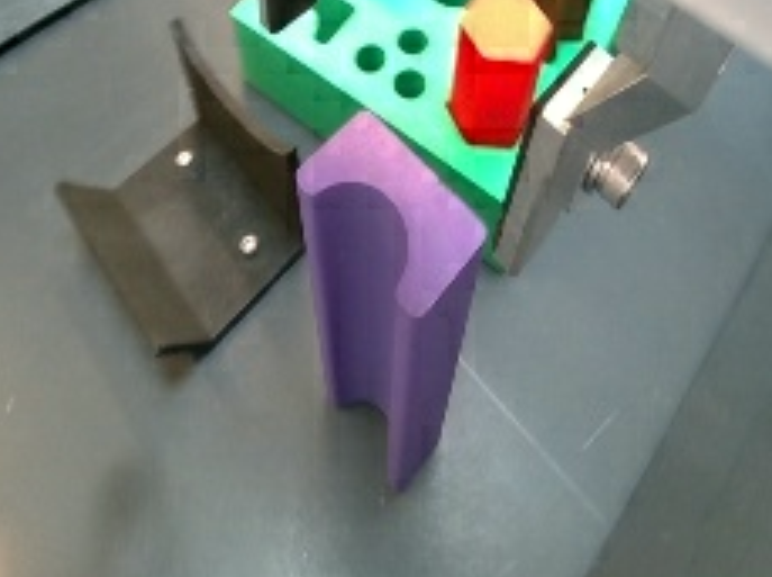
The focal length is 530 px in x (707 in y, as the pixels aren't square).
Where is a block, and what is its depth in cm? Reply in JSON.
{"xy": [392, 254], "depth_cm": 19.5}
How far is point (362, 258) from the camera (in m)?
0.208
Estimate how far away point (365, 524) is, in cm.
27.1
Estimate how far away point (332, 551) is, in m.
0.266
